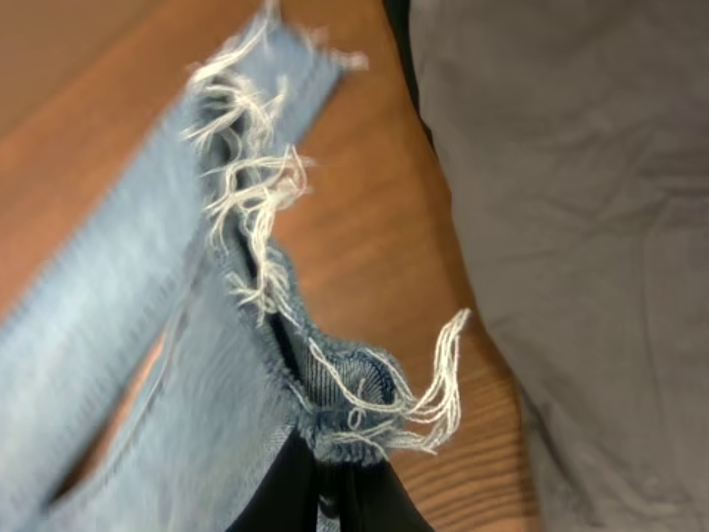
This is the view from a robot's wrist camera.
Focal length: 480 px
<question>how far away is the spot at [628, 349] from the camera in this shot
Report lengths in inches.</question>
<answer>That's 12.9 in.</answer>
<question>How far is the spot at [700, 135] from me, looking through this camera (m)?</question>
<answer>Roughly 0.316 m.</answer>
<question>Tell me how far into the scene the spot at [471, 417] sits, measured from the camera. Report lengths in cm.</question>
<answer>That's 36.5 cm.</answer>
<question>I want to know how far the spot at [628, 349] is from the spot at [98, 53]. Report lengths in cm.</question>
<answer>61.9 cm</answer>
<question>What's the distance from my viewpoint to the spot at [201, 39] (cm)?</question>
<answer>Estimated at 50.2 cm.</answer>
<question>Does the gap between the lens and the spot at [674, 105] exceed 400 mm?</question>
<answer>No.</answer>
